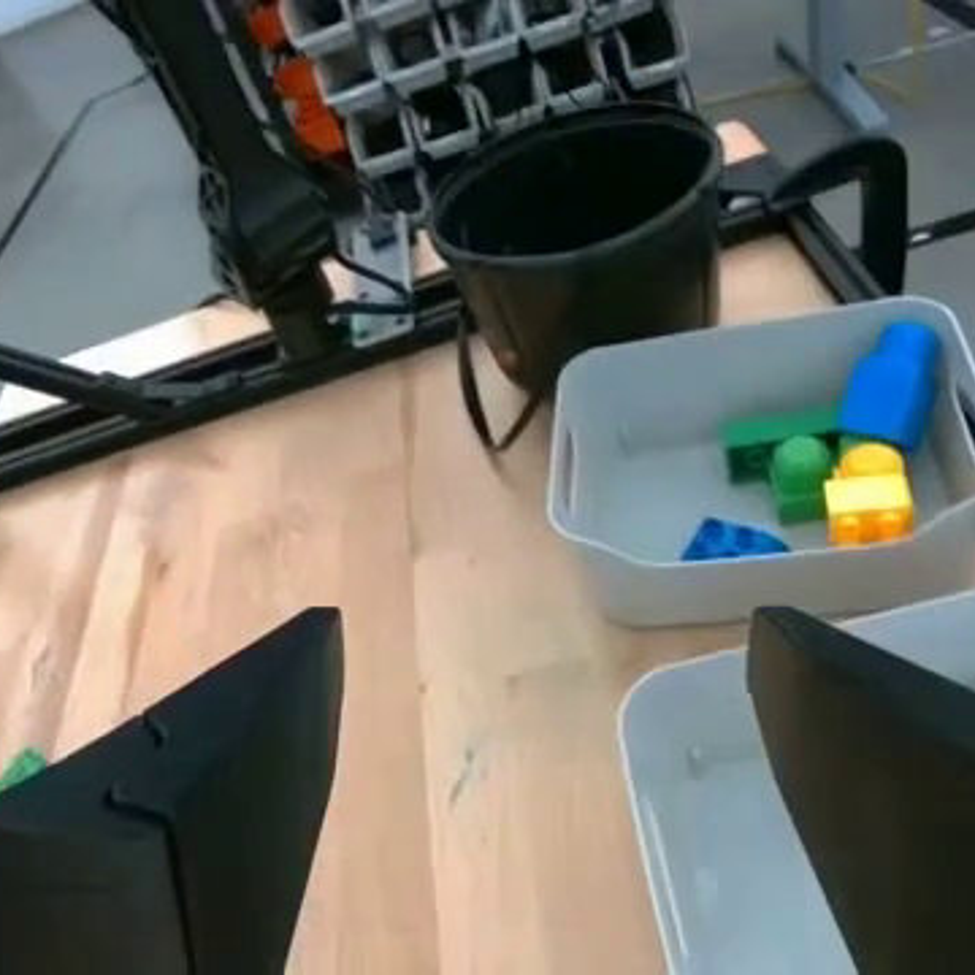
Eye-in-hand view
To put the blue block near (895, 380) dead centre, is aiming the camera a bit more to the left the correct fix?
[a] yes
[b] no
[b]

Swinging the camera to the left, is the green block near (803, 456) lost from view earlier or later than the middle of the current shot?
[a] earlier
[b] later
[a]

